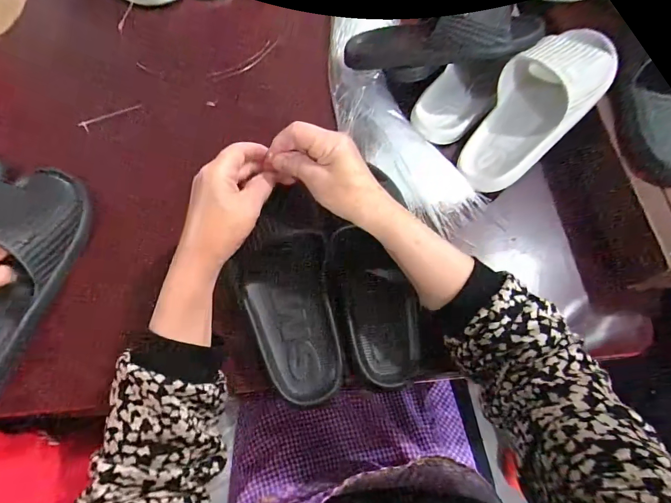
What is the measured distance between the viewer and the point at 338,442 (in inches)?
23.36

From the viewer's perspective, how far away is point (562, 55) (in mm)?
507

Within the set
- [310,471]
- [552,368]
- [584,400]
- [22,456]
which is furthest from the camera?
[310,471]

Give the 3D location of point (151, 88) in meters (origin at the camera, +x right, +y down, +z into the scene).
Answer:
(-0.341, -0.302, 0.693)

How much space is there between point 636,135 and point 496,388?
0.45 metres

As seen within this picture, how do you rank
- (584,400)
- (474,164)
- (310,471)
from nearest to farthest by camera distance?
(584,400) < (474,164) < (310,471)

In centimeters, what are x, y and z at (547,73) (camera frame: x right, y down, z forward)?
(29.0, -24.4, 51.6)

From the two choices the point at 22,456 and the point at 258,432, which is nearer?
the point at 22,456

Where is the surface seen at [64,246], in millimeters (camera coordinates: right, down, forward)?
(-308, -6, 425)

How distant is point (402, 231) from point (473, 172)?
0.21m

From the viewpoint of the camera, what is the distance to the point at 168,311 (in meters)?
0.31

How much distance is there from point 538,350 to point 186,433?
1.009ft

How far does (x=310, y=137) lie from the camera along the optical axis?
0.34 meters

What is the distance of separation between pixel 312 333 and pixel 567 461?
0.784 feet

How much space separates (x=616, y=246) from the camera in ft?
1.45

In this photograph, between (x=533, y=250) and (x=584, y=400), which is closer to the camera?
(x=584, y=400)

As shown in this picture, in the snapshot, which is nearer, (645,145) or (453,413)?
(645,145)

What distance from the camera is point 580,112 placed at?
47.3cm

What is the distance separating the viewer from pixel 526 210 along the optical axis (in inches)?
21.94

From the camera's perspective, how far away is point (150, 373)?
0.30 meters

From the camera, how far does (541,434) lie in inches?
11.04

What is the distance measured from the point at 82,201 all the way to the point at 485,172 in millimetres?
511

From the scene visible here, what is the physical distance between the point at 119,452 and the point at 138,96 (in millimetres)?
611
